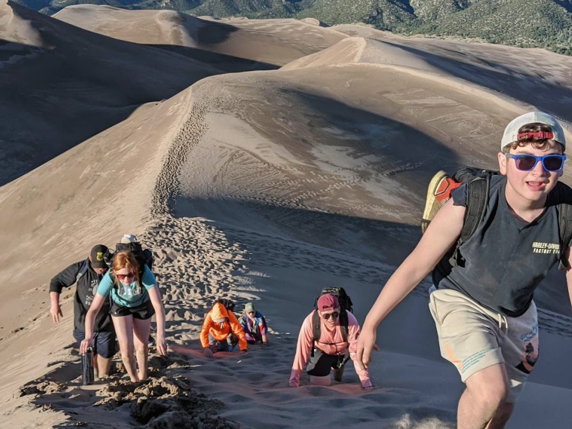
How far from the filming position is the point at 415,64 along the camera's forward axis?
2978 cm

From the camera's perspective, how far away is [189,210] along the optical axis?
1238 cm

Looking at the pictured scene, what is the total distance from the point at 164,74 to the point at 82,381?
33375mm

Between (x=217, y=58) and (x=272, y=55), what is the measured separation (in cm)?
415

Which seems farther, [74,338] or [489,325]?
[74,338]

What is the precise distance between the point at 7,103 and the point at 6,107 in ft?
1.21

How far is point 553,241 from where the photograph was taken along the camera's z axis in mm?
2756

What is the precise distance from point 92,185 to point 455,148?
10.6 m

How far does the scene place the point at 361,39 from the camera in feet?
111

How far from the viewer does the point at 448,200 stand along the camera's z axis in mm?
2840

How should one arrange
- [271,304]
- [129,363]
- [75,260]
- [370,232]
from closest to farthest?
[129,363] → [271,304] → [75,260] → [370,232]

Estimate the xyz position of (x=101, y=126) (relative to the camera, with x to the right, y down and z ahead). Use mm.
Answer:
(-7586, -3630, 28424)

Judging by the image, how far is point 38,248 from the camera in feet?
46.2

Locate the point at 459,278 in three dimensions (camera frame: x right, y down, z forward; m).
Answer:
(0.73, 0.27, 2.94)

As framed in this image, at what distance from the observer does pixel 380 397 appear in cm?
467

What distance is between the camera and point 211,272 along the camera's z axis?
9.27m

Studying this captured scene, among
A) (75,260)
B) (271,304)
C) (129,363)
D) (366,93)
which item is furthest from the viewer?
(366,93)

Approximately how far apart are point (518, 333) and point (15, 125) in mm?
27051

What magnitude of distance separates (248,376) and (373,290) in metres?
4.91

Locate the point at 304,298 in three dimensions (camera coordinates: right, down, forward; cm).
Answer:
(25, 111, 924)

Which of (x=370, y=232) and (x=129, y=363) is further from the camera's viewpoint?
(x=370, y=232)

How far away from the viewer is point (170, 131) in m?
18.4

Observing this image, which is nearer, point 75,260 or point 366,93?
point 75,260
